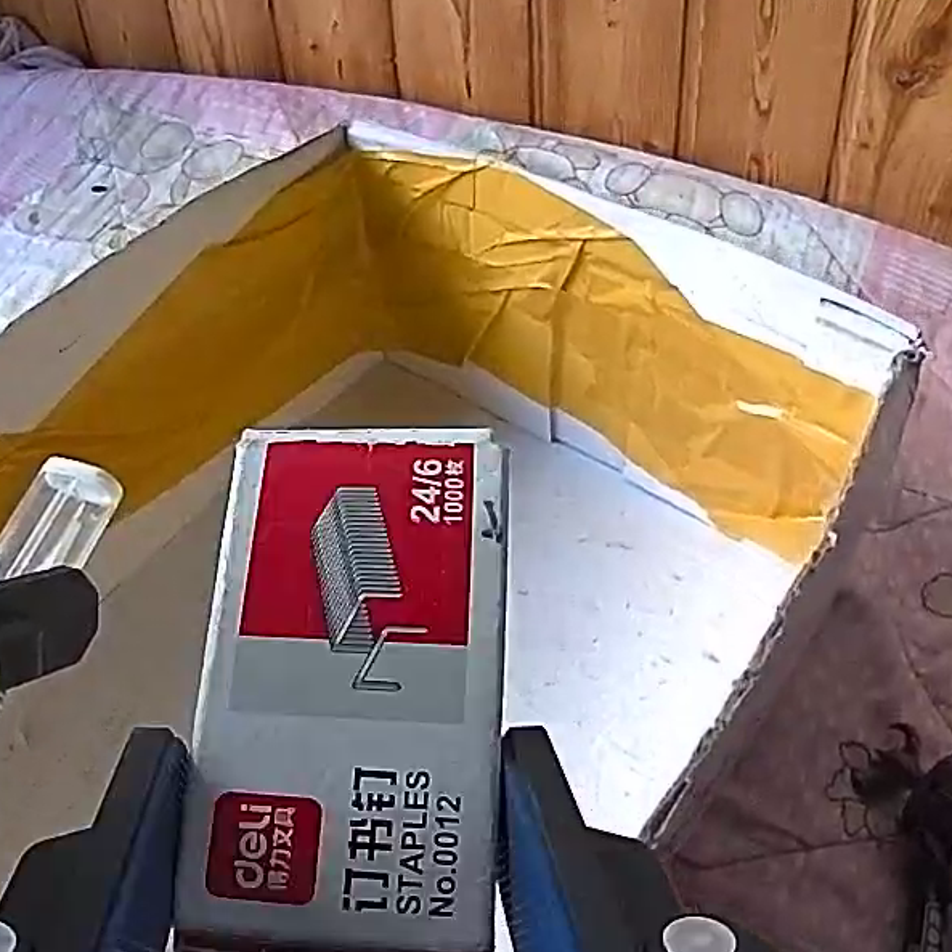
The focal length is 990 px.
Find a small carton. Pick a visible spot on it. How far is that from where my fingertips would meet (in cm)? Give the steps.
Where the fingertips would meet: pixel (343, 772), depth ~ 12.9 cm
Small carton: pixel (339, 813), depth ~ 10.9 cm
Ahead = object depth - fingertip depth = 10.9 - 12.9 = -2.0 cm
Right of the fingertips ~ -0.1 cm
Down from the fingertips ~ -0.1 cm
Distance = sqrt(ahead**2 + right**2 + down**2) = sqrt((-2.0)**2 + (-0.1)**2 + (-0.1)**2) = 2.0 cm
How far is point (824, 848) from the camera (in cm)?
26.7
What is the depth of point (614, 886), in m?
0.09
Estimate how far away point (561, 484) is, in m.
0.37
